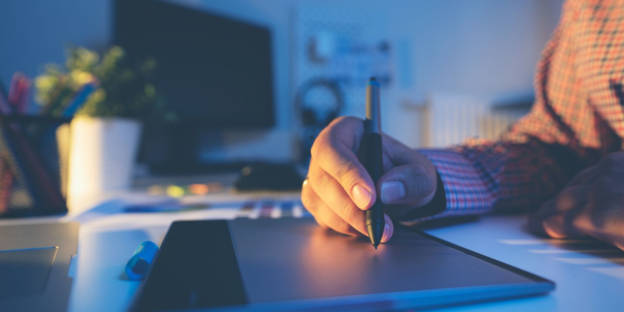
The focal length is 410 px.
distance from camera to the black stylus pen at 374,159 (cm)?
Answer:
It's about 32.7 centimeters away.
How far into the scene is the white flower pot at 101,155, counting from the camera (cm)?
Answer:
Roughly 64.8 centimeters.
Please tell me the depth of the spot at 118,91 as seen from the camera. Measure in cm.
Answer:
About 67.7 centimeters.
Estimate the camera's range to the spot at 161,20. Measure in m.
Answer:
It's roughly 0.831 meters from the lens.
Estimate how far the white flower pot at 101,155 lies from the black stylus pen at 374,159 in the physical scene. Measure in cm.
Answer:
Approximately 49.8 centimeters.
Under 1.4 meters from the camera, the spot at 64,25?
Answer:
Yes
